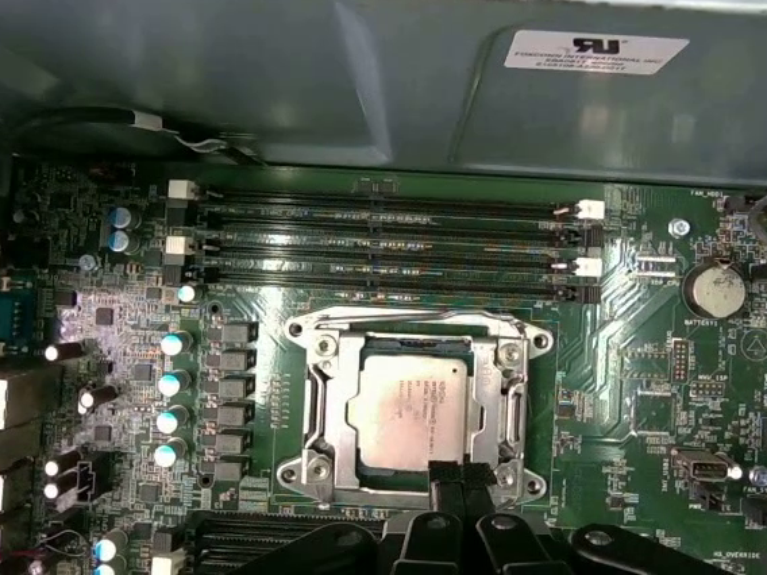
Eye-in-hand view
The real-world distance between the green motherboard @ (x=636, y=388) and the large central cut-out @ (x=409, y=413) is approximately nine centimetres.
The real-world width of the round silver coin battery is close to two centimetres.
